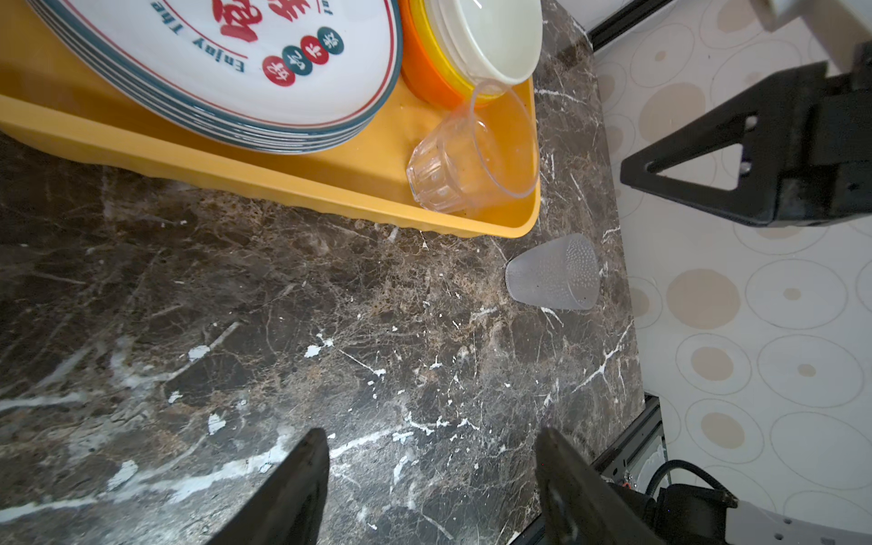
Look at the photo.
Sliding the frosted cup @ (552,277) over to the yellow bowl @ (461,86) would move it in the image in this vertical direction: up.
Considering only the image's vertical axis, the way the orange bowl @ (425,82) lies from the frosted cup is up.
